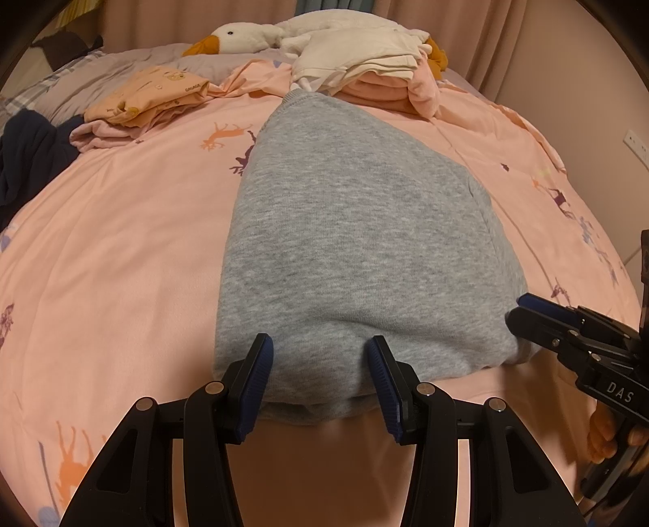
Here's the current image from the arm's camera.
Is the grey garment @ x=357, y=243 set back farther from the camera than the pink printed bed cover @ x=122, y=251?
No.

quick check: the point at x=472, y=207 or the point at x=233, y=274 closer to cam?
The point at x=233, y=274.

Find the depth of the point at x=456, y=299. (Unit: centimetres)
12.5 cm.

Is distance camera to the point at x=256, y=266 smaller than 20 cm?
Yes.

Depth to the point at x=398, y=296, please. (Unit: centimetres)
11.7 cm.

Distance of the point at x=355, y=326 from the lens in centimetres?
11.4 cm.

